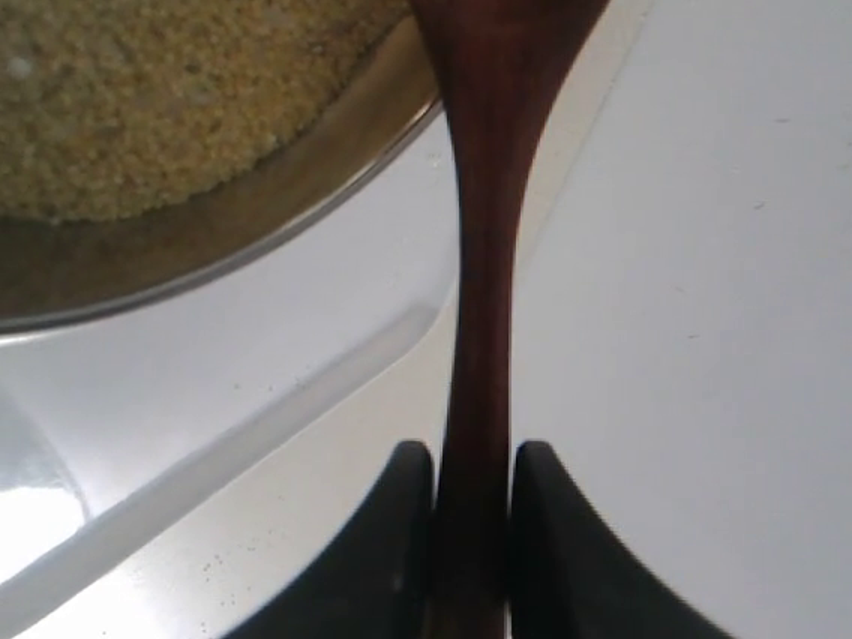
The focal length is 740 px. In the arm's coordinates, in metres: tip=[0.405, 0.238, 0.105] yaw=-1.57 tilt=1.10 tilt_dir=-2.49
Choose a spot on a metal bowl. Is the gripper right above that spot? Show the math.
Metal bowl: pixel (75, 270)
Spot straight below the gripper: (27, 110)
Error right in the image ≈ -0.016 m (measured parallel to the ground, though from here the point appears right of the landing spot)
Error up in the image ≈ 0.032 m (measured parallel to the ground, though from here the point appears below the landing spot)
Image right, in the arm's axes = (cos(yaw), sin(yaw)) = (cos(-1.57), sin(-1.57)) = (0.001, -1.000)
Image up, in the arm's axes = (-sin(yaw), cos(yaw)) = (1.000, 0.001)
Move = error right * image right + error up * image up = -0.016 * (0.001, -1.000) + 0.032 * (1.000, 0.001) = (0.032, 0.016) m
New position = tip + move = (0.405, 0.238) + (0.032, 0.016) = (0.437, 0.254) m
Length of the move = sqrt(0.032^2 + 0.016^2) = 0.036 m
Lined up (within 0.02 m)? 0.036 >= 0.02, so no
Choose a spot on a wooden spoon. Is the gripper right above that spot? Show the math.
Wooden spoon: pixel (504, 33)
Spot straight below the gripper: (27, 110)
Error right in the image ≈ 0.051 m
Error up in the image ≈ 0.036 m
Image right, in the arm's axes = (cos(yaw), sin(yaw)) = (cos(-1.57), sin(-1.57)) = (0.001, -1.000)
Image up, in the arm's axes = (-sin(yaw), cos(yaw)) = (1.000, 0.001)
Move = error right * image right + error up * image up = 0.051 * (0.001, -1.000) + 0.036 * (1.000, 0.001) = (0.036, -0.051) m
New position = tip + move = (0.405, 0.238) + (0.036, -0.051) = (0.441, 0.187) m
Length of the move = sqrt(0.036^2 + (-0.051)^2) = 0.062 m
Lined up (within 0.02 m)? 0.062 >= 0.02, so no
